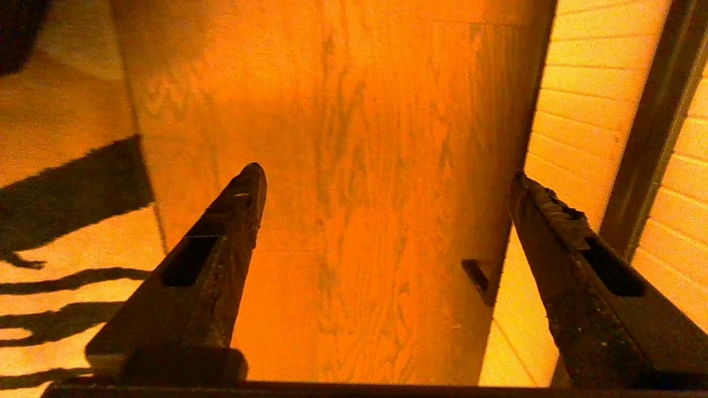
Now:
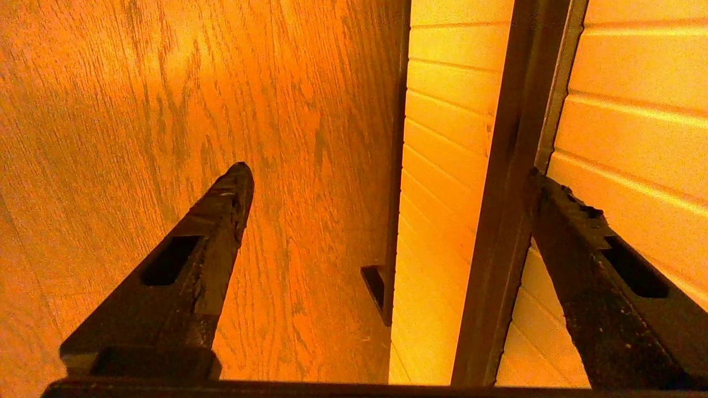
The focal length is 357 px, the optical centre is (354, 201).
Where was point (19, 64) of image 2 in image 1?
[250, 80]
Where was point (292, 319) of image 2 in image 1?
[398, 297]
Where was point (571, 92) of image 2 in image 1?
[692, 115]
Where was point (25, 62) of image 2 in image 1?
[253, 79]
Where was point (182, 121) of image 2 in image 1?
[346, 126]
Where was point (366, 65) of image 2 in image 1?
[491, 89]
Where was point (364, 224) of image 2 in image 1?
[470, 221]
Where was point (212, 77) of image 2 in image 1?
[373, 93]
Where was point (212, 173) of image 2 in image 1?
[359, 166]
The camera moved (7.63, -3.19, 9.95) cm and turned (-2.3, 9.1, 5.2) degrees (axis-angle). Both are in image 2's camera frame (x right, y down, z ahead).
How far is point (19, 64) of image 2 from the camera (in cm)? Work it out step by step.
Match in image 1: (250, 80)
Lens distortion: small
With the camera's turn undone = (250, 80) rotated by (2.3, -9.1, -5.2) degrees = (170, 69)
Disparity in x = 170 - 19 = 151 px
Pixels from centre = 170 - 354 = -184 px
Depth = (focal length * move right - pixels from centre * move ahead) / disparity = (357 * 7.63 - (-184) * 9.95) / 151 = (2723.91 - (-1830.8)) / 151 = 4554.71 / 151 = 30.2 cm
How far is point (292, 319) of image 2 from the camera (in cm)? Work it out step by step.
Match in image 1: (398, 297)
Lens distortion: small
With the camera's turn undone = (398, 297) rotated by (2.3, -9.1, -5.2) degrees = (349, 279)
Disparity in x = 349 - 292 = 57 px
Pixels from centre = 349 - 354 = -5 px
Depth = (focal length * move right - pixels from centre * move ahead) / disparity = (357 * 7.63 - (-5) * 9.95) / 57 = (2723.91 - (-49.75)) / 57 = 2773.66 / 57 = 48.7 cm
